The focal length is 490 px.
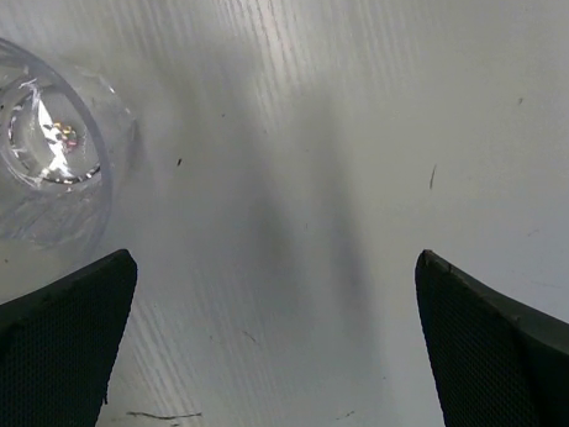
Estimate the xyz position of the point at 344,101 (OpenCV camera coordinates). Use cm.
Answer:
(2.9, -5.3, 22.8)

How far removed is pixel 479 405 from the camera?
0.101m

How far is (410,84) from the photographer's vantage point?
229 millimetres

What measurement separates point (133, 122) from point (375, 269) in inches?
5.56

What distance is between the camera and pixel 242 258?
24.7cm

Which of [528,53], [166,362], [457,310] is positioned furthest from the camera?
[166,362]

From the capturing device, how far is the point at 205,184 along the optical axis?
23.3 centimetres

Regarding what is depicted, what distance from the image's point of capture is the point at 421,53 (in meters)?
0.225

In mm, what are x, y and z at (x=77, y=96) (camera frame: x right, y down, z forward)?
(-92, -52, 215)

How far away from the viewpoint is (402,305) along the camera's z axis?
26.4cm

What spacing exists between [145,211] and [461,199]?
0.159 metres

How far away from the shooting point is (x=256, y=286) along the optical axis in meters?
0.252

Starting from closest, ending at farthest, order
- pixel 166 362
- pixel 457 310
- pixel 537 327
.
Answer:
1. pixel 537 327
2. pixel 457 310
3. pixel 166 362

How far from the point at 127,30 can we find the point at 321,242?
0.134m

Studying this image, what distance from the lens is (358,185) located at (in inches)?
9.51

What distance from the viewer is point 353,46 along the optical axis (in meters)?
0.221

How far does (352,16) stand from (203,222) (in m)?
0.120

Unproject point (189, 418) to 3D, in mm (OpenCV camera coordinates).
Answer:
(-53, 114, 272)

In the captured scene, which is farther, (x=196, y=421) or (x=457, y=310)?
(x=196, y=421)

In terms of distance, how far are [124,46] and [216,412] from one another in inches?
7.76

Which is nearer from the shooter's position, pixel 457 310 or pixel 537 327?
pixel 537 327

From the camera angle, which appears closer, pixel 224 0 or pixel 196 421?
pixel 224 0

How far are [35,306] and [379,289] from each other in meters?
0.191
